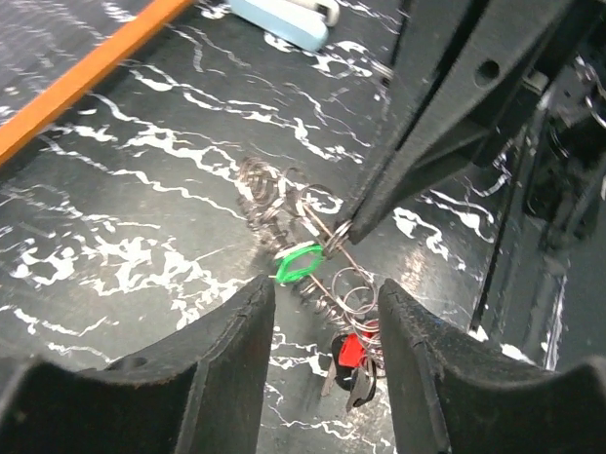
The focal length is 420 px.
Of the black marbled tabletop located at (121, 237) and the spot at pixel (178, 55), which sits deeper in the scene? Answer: the spot at pixel (178, 55)
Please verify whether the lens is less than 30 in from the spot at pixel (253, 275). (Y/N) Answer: Y.
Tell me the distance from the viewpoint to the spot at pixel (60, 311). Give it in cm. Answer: I'd estimate 32.4 cm.
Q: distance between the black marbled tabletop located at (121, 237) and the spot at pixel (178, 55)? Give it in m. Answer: Straight line: 0.187 m.
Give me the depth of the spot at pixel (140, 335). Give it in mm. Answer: It's roughly 322 mm from the lens.
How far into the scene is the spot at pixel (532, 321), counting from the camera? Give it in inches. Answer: Roughly 13.7 in from the viewpoint.
